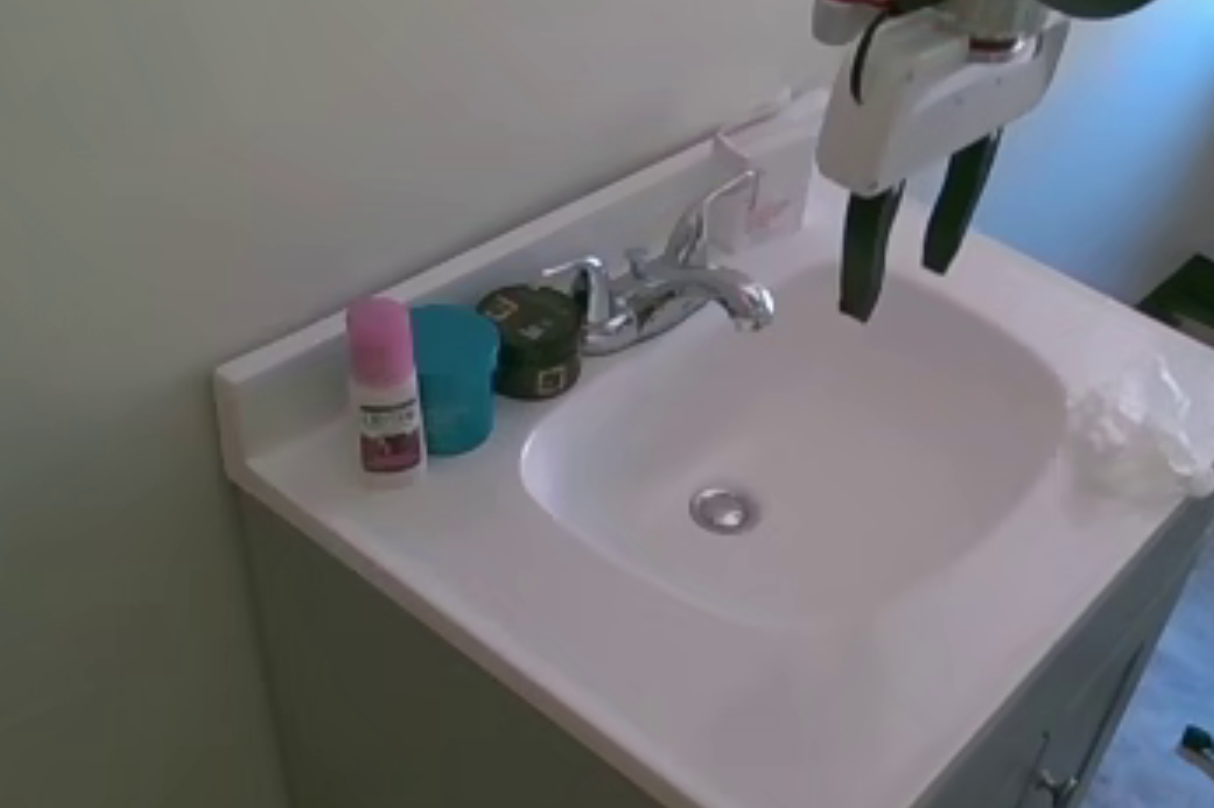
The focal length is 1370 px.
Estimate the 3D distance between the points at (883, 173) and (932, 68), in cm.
5.6
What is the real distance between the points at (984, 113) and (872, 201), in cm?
8.6
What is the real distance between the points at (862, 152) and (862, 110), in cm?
2.0
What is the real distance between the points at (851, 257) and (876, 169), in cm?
9.0
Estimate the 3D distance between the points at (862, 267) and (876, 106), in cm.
12.0
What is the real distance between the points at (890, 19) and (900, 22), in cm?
1.6
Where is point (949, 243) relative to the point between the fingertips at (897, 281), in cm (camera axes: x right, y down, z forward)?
3.3, -2.6, 1.3
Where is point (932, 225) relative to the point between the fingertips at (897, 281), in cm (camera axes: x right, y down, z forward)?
2.3, -3.7, 1.5
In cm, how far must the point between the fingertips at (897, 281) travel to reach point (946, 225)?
4.8
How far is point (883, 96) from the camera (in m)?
0.661
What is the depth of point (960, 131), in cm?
74.2
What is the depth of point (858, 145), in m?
0.678
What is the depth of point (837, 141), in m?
0.684
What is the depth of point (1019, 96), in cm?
78.4
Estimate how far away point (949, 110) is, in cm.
71.9
